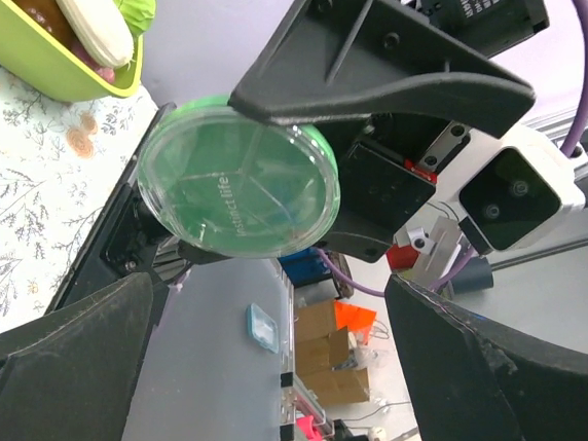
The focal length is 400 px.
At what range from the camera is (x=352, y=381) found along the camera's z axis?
204.7 centimetres

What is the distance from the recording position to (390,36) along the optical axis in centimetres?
16.1

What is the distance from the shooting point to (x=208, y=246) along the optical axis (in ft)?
0.544

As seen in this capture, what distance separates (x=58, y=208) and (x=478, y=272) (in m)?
2.696

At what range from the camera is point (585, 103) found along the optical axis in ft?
0.766

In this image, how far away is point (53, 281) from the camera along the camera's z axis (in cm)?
36.0

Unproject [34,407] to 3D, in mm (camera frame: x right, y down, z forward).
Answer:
(-50, 36, 73)

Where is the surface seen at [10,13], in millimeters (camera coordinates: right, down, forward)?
(-229, -167, 317)

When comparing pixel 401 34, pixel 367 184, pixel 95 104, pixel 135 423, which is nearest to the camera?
pixel 401 34

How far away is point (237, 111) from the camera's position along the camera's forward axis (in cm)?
11.7

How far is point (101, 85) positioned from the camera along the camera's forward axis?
15.77 inches

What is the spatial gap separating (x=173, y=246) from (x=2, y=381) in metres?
0.497

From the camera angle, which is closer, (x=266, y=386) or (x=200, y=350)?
(x=200, y=350)

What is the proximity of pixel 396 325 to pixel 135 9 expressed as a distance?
1.428ft

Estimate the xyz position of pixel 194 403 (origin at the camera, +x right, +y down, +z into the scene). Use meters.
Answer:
(-0.128, 0.237, 0.505)

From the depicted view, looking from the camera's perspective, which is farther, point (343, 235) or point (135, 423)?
point (135, 423)

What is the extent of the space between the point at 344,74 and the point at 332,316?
7.398ft

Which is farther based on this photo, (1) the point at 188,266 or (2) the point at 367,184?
(1) the point at 188,266

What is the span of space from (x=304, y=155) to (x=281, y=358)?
78.2cm

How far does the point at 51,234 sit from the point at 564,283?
2.948 m

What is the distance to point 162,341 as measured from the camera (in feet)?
1.592

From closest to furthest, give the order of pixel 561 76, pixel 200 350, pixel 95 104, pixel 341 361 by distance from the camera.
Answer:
pixel 95 104, pixel 200 350, pixel 561 76, pixel 341 361

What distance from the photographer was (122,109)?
56.8cm
